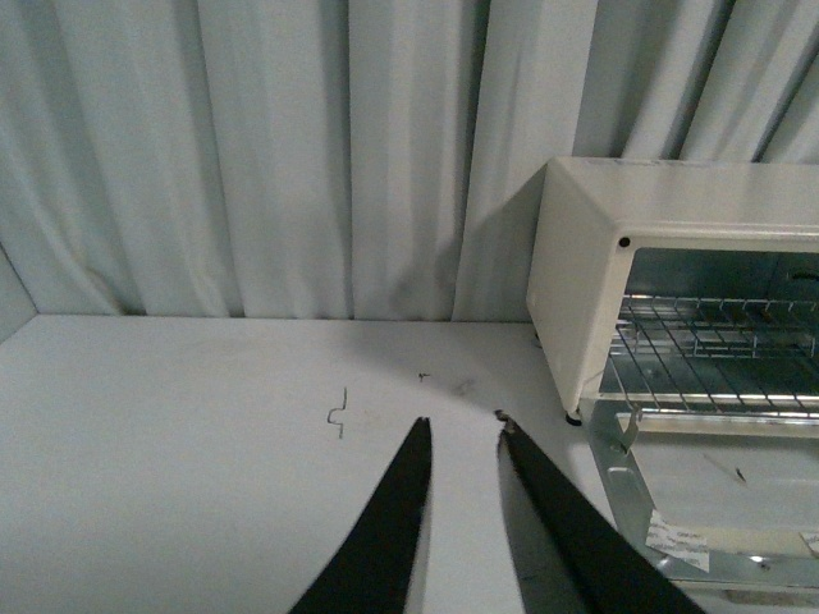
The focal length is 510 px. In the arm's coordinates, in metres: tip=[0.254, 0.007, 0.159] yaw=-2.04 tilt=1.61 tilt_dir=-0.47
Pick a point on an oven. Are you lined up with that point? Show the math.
Oven: pixel (576, 283)
Where the gripper would land if lowered straight down: below the picture
Offset right in the picture ≈ 0.134 m
Offset up in the picture ≈ 0.299 m
Picture right, in the arm's axes = (cos(yaw), sin(yaw)) = (cos(-2.04), sin(-2.04)) = (-0.452, -0.892)
Picture up, in the arm's axes = (-sin(yaw), cos(yaw)) = (0.892, -0.452)
Move = offset right · picture right + offset up · picture up = 0.134 · (-0.452, -0.892) + 0.299 · (0.892, -0.452) = (0.206, -0.255) m
Target = tip + move = (0.254, 0.007) + (0.206, -0.255) = (0.460, -0.248) m
Length of the move = √(0.206² + (-0.255)²) = 0.328 m
Lined up (within 0.02 m)? 0.328 ≥ 0.02, so no
